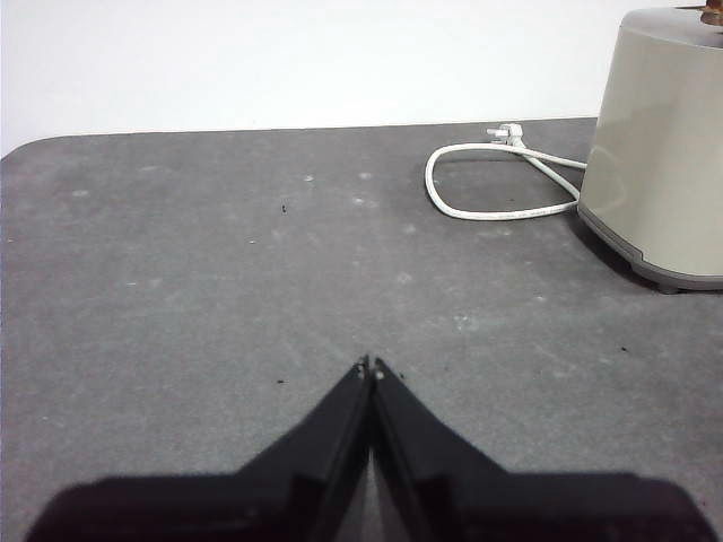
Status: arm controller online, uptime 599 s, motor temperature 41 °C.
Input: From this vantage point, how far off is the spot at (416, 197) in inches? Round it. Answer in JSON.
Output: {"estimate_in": 21}
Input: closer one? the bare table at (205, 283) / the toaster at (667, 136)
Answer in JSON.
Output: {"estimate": "toaster"}
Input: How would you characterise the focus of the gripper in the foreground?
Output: Blurred and out of focus
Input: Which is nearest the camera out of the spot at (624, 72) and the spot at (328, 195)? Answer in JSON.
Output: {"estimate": "spot at (624, 72)"}
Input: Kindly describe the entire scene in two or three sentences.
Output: A grey surface with scattered pale marks and small dark specks fills most of the view, with a plain white background behind it. A cream-coloured appliance with a grey base, partly cut off by the right edge, stands on the surface beside a looped white cord with a plug. Two dark gripper fingers extend into the view from the bottom.
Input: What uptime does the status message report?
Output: The reported uptime is 599 s.
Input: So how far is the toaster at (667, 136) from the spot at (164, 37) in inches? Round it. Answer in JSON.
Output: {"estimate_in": 24}
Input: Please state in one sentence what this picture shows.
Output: The picture shows a dark gripper above a mostly empty grey surface, with a cream-coloured appliance resembling a toaster and its white cord at the right.
